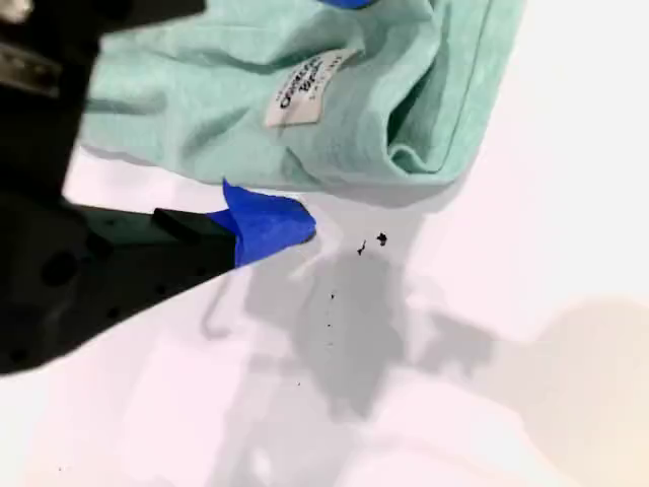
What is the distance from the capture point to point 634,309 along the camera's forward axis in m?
0.087

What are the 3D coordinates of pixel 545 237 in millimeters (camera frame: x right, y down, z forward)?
(54, -3, 99)

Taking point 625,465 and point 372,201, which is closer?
point 625,465

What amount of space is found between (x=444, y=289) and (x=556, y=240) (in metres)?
0.030

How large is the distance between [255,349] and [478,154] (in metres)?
0.101

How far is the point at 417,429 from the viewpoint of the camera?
0.362 ft

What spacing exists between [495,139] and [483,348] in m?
0.056

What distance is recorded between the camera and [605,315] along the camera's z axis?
90 millimetres

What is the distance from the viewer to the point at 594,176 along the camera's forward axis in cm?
9.4

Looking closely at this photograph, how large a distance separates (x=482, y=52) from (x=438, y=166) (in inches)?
1.28

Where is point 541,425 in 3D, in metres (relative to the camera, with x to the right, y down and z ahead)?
(0.051, 0.042, 0.094)

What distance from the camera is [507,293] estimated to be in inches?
4.01

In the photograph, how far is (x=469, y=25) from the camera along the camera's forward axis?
0.352ft

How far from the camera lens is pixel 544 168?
0.330 feet

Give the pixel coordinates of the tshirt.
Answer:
(303, 112)

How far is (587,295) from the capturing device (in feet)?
0.302
